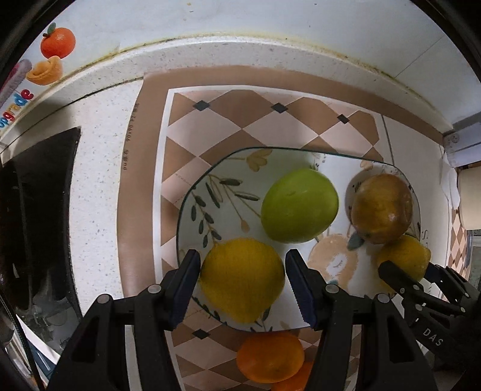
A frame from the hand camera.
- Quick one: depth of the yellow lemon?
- Its depth is about 0.090 m.
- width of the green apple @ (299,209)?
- Roughly 0.059 m.
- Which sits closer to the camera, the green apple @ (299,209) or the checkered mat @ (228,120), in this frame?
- The green apple, I think.
